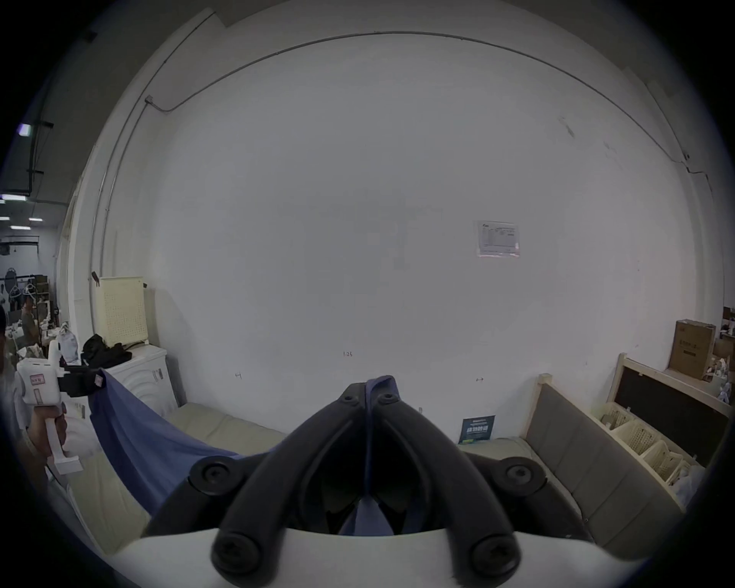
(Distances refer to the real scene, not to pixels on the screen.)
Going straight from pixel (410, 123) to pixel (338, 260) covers 775 millimeters.
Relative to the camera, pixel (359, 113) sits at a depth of 871 millimeters.
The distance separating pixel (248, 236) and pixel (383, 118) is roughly 916 millimeters.
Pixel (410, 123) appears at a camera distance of 841 millimeters.
